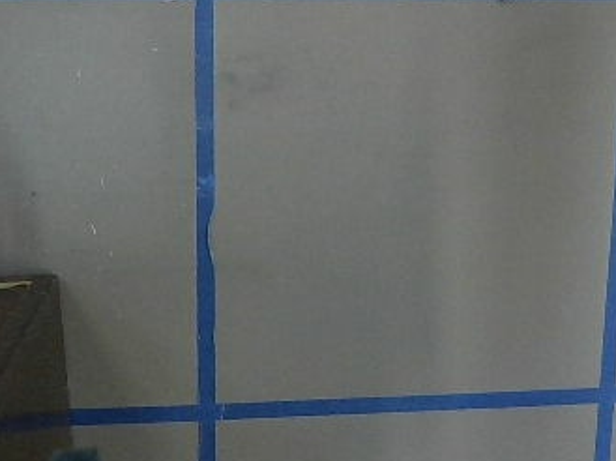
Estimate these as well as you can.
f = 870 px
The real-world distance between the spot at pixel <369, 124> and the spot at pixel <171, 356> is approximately 0.172 m.
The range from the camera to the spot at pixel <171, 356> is 0.498 m.
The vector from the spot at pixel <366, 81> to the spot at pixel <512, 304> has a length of 0.157 m.
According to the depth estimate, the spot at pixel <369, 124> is 0.475 m from the camera.
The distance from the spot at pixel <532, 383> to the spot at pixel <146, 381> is 0.225 m.
